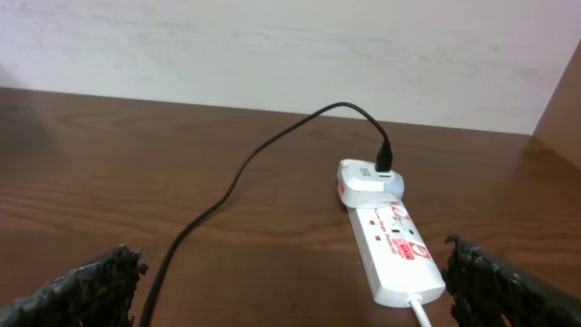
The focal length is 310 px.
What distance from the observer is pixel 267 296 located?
0.27m

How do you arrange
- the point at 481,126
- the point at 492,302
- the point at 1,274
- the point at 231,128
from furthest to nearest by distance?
the point at 481,126
the point at 231,128
the point at 1,274
the point at 492,302

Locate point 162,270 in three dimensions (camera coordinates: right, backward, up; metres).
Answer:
(-0.117, -0.281, -0.097)

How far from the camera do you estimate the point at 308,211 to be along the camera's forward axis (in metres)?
0.37

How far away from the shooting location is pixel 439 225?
381 mm

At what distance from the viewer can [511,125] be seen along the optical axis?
659mm

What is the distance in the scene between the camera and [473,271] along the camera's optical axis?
8.3 centimetres

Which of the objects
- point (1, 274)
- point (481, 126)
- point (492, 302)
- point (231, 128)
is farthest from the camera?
point (481, 126)

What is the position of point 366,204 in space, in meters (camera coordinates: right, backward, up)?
(0.083, -0.347, -0.045)

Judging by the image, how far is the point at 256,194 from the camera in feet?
1.27

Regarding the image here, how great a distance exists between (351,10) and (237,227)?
42.0 centimetres

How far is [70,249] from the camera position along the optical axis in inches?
11.39

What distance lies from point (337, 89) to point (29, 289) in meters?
0.53

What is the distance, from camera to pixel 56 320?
0.06 metres

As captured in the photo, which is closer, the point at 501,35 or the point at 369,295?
the point at 369,295

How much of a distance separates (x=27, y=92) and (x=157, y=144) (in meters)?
0.34

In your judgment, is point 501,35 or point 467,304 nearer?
point 467,304

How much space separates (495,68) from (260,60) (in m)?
0.45

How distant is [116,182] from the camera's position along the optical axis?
1.250 feet

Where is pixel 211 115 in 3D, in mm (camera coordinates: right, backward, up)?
(-147, -573, 88)

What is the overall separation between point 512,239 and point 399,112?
1.084 ft

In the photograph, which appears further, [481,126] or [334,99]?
[481,126]

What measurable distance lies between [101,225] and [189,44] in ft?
1.19
